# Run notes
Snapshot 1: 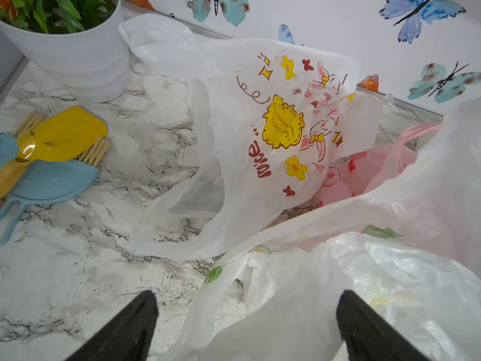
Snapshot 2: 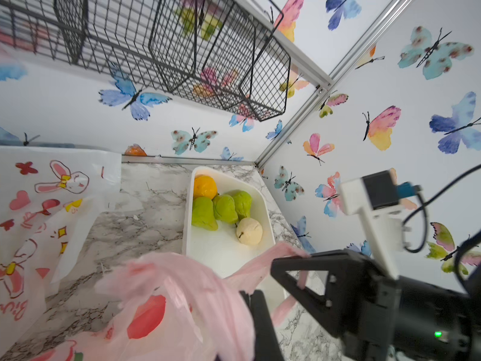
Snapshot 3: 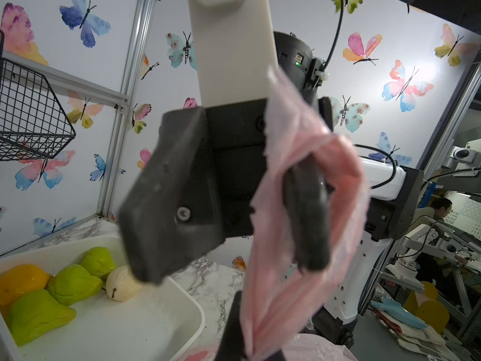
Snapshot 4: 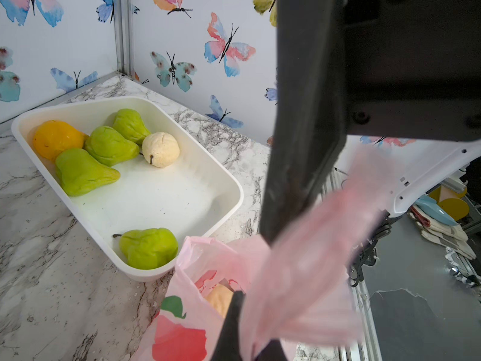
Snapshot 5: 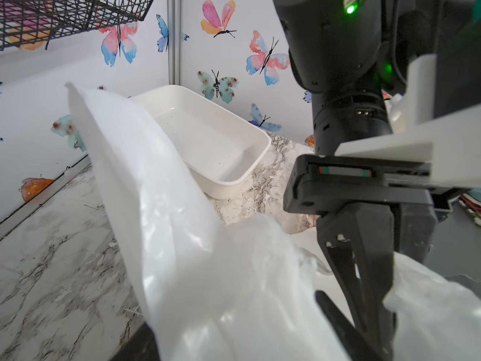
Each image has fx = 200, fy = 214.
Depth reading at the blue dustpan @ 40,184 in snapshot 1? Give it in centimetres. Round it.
The range from the camera to the blue dustpan @ 40,184 in snapshot 1 is 26 centimeters.
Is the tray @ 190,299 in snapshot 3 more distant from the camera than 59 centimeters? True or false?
False
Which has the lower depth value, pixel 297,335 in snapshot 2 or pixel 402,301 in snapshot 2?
Of pixel 297,335 in snapshot 2 and pixel 402,301 in snapshot 2, nearest the camera position is pixel 402,301 in snapshot 2.
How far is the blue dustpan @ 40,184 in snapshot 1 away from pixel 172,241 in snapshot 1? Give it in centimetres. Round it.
The 3D distance between the blue dustpan @ 40,184 in snapshot 1 and pixel 172,241 in snapshot 1 comes to 18 centimeters.
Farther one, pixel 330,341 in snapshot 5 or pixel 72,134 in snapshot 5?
Seen from the camera, of pixel 330,341 in snapshot 5 and pixel 72,134 in snapshot 5 the further one is pixel 72,134 in snapshot 5.
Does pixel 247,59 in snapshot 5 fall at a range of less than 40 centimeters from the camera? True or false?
False
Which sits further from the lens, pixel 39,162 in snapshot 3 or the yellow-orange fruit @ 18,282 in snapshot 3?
Between the yellow-orange fruit @ 18,282 in snapshot 3 and pixel 39,162 in snapshot 3, the one lying at greater depth is pixel 39,162 in snapshot 3.
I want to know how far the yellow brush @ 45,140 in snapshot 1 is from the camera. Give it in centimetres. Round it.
By my estimate, the yellow brush @ 45,140 in snapshot 1 is 27 centimeters from the camera.
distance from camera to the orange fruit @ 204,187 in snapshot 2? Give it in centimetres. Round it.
The orange fruit @ 204,187 in snapshot 2 appears at a camera distance of 52 centimeters.
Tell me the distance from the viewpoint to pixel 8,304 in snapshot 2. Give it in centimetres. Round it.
The depth at pixel 8,304 in snapshot 2 is 24 centimeters.
